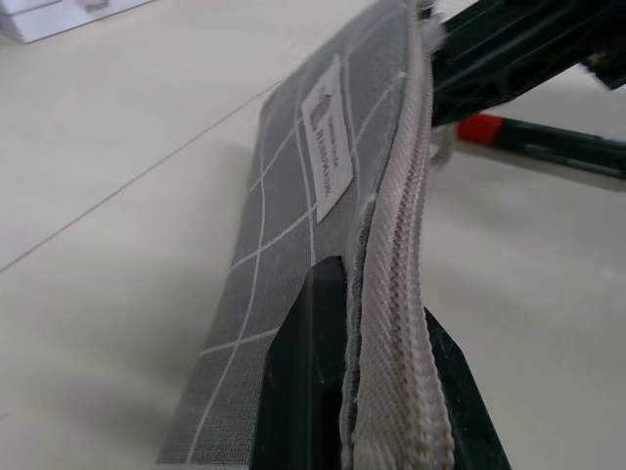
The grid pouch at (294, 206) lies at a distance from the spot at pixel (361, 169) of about 3.9cm.
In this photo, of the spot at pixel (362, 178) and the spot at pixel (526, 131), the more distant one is the spot at pixel (526, 131).
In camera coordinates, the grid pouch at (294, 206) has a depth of 13.3cm.
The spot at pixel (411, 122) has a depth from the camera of 8.4cm.
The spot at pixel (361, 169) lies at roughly 10.0cm from the camera.
